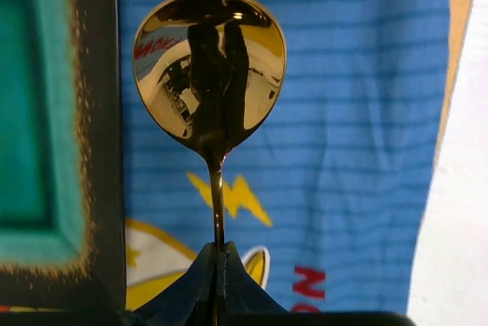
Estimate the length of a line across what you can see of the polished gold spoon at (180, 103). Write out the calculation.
Actual span ≈ 4.0 cm
Opposite edges: (137, 87), (255, 131)
Apparent span = √((255 - 137)² + (131 - 87)²) = 126 px
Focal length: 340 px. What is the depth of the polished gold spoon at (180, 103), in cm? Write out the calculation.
Depth = focal length × actual span / apparent span = 340 × 4.0 / 126 = 10.8 cm
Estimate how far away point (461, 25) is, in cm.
16.4
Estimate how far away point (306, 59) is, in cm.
16.6
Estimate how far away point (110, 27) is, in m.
0.150
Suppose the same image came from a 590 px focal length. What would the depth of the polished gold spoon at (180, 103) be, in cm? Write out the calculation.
Depth = focal length × actual span / apparent span = 590 × 4.0 / 126 = 18.7 cm
